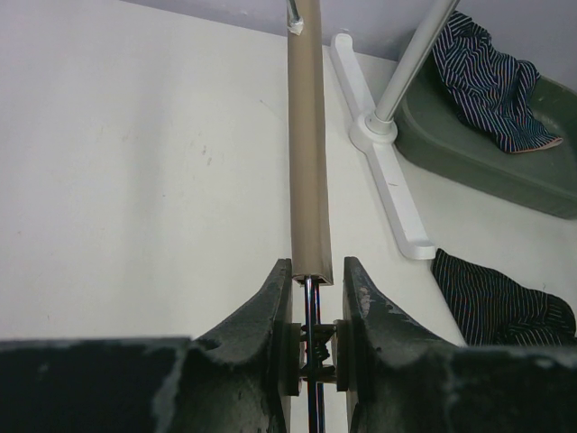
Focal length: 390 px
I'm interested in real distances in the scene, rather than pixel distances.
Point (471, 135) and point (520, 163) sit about 86 millimetres from each other.
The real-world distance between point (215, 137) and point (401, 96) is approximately 217 millimetres.
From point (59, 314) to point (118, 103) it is 234 millimetres.
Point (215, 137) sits 448 millimetres from the camera.
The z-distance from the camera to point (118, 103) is 441 millimetres.
